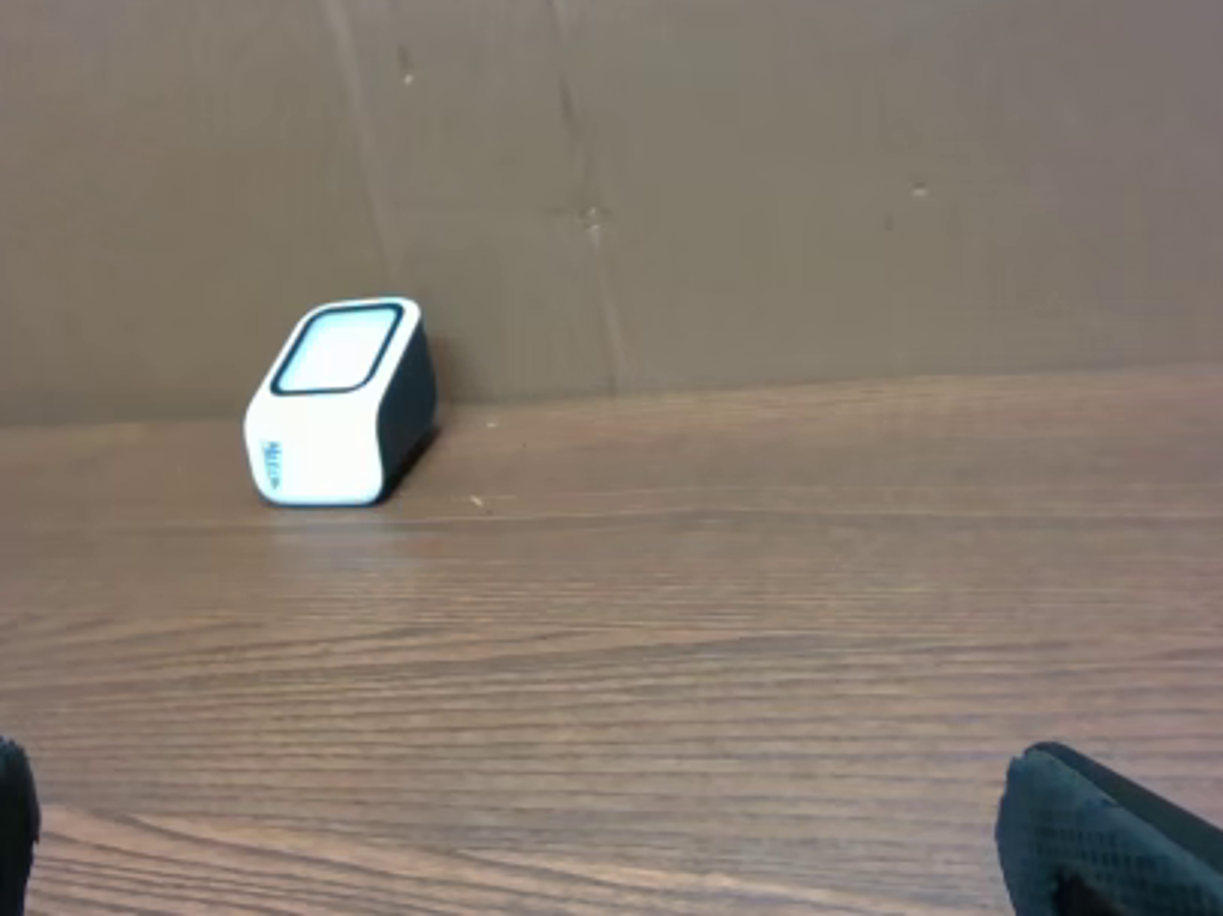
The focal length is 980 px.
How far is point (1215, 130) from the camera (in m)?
0.500
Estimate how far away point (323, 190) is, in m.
0.667
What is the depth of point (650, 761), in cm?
35.2
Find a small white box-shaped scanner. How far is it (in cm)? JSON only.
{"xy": [344, 409], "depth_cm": 56.3}
